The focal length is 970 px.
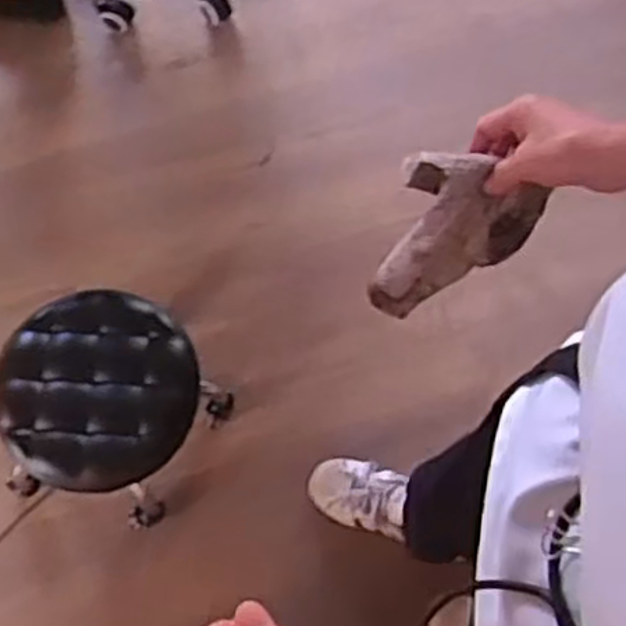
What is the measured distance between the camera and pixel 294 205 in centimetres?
149.4

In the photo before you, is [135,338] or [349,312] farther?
[349,312]

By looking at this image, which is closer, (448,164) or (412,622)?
(448,164)

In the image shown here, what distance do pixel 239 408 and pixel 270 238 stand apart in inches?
11.85

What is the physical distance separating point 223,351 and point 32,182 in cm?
38.4

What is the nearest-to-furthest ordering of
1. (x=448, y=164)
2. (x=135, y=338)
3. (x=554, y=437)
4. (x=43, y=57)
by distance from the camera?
(x=554, y=437), (x=448, y=164), (x=135, y=338), (x=43, y=57)

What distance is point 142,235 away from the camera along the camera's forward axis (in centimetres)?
145.2

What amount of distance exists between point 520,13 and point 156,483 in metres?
0.928

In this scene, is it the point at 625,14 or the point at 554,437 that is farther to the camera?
the point at 625,14

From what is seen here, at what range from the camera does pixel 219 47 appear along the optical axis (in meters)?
1.522

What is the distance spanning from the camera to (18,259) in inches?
55.52

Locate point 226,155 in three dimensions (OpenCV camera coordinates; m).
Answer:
(-0.131, -0.237, 1.446)

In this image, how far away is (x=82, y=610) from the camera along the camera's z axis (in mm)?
1239

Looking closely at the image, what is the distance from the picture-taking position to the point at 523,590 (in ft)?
1.598

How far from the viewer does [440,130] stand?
1524 mm

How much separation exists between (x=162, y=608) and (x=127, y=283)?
0.480m

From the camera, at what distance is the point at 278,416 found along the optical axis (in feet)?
4.358

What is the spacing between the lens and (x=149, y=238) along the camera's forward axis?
145.4cm

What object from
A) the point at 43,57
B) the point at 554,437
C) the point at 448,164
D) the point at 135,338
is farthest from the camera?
the point at 43,57

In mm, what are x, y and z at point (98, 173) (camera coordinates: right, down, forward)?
(-319, -208, 1425)

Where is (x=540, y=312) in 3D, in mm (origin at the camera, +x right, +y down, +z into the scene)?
(320, -1, 1376)

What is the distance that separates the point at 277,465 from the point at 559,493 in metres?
0.851

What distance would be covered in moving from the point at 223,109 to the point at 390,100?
26.4 centimetres
